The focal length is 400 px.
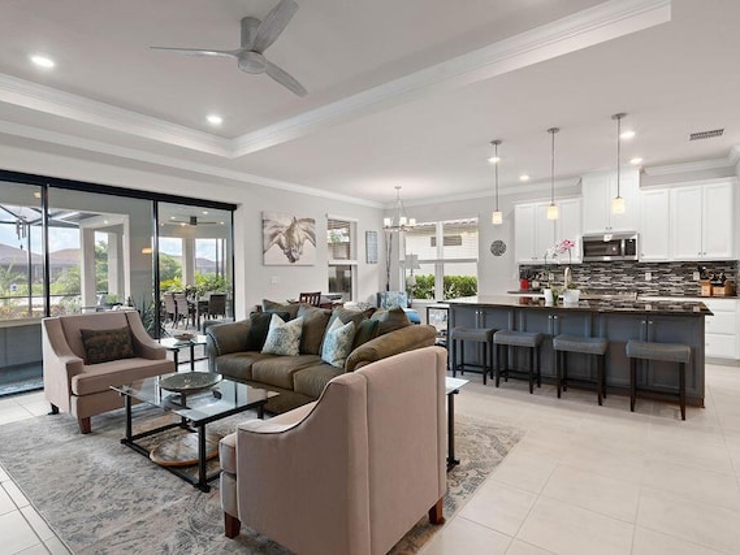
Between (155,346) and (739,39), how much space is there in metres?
5.28

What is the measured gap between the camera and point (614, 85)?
128 inches

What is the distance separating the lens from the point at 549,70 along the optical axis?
2.99 meters

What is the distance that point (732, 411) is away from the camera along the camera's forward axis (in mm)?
3673

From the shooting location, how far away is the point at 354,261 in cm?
838

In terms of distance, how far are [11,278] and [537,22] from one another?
565 cm

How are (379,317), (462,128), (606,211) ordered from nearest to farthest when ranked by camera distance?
(379,317), (462,128), (606,211)

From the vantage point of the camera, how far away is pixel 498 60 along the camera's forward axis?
3.00 meters

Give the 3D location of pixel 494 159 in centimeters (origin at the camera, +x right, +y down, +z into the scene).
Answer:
(159, -151, 514)

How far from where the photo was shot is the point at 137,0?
2.43 meters

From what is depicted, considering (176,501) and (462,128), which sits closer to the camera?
(176,501)

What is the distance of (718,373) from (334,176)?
575 cm

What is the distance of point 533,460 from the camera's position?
280 centimetres

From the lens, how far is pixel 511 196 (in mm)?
7479

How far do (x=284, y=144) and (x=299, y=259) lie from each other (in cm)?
270

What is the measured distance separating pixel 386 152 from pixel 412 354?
378 centimetres

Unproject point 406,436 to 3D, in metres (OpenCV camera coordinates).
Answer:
(0.16, 0.71, 1.81)

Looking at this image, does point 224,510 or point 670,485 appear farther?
point 670,485

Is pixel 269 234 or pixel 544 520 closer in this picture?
pixel 544 520

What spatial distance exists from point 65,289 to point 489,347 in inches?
202

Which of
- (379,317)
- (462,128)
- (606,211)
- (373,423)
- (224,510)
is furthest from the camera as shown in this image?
(606,211)

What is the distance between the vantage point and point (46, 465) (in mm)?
2761

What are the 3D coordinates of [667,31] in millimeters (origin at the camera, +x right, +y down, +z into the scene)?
(1862, -1536, 2522)
